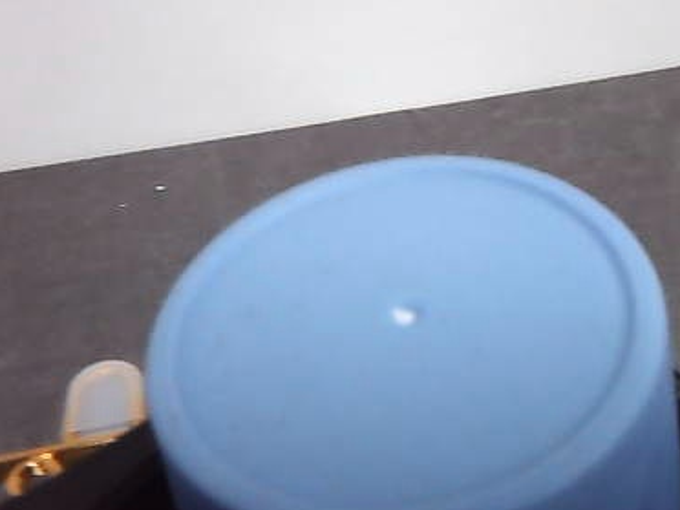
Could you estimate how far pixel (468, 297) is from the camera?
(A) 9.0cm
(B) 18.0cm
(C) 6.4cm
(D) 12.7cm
A
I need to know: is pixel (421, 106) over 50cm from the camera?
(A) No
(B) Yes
B
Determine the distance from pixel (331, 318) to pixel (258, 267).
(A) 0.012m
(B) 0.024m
A
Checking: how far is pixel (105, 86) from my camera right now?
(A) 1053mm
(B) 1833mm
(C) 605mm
C
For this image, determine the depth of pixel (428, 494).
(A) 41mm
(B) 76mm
B
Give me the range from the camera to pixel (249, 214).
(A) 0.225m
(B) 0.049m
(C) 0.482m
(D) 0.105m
D
